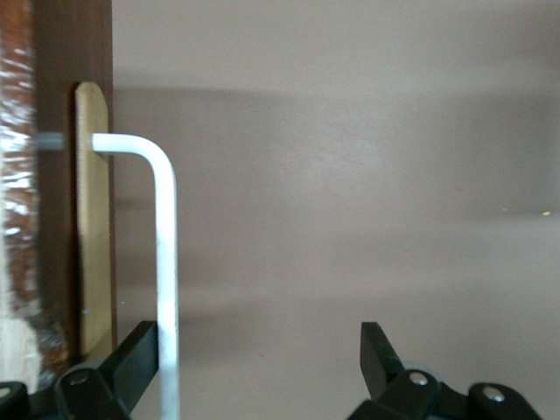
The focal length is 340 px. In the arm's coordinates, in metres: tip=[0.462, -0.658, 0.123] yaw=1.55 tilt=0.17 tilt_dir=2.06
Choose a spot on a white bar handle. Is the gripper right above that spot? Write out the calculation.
White bar handle: pixel (106, 143)
Going straight down, the gripper lands at: (248, 284)
Gap right in the picture: about -0.062 m
Gap up in the picture: about 0.092 m
Picture right, in the arm's axes = (cos(yaw), sin(yaw)) = (cos(1.55), sin(1.55)) = (0.021, 1.000)
Picture up, in the arm's axes = (-sin(yaw), cos(yaw)) = (-1.000, 0.021)
Move = gap right * picture right + gap up * picture up = -0.062 * (0.021, 1.000) + 0.092 * (-1.000, 0.021) = (-0.093, -0.060) m
Goal = tip + move = (0.462, -0.658) + (-0.093, -0.060) = (0.369, -0.718) m
Distance to move = sqrt((-0.093)^2 + (-0.060)^2) = 0.111 m
Lined up (within 0.02 m)? 0.111 >= 0.02, so no
